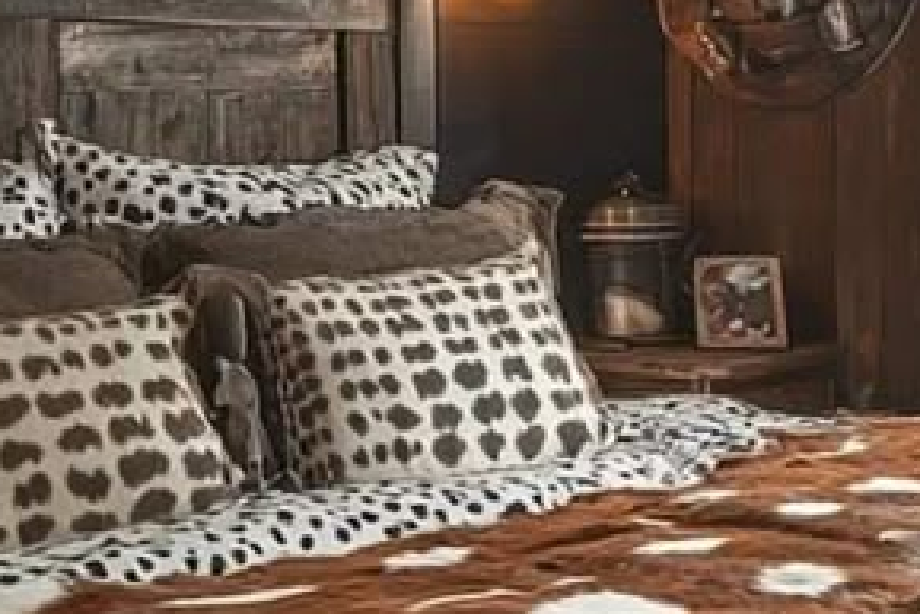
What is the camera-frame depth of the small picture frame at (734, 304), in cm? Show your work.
Opposite edges: (692, 304), (786, 304)
Physical span across the line of sight: about 17.3 cm
Span in the image = 786 - 692 = 94 px
Focal length: about 2160 px
Depth = focal length * physical span / span in the image = 2160 * 17.3 / 94 = 397.5 cm
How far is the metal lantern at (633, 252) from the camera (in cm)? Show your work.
Opposite edges: (633, 179), (633, 346)
Physical span across the line of sight: about 30.8 cm
Span in the image = 346 - 179 = 167 px
Depth = focal length * physical span / span in the image = 2160 * 30.8 / 167 = 398.4 cm
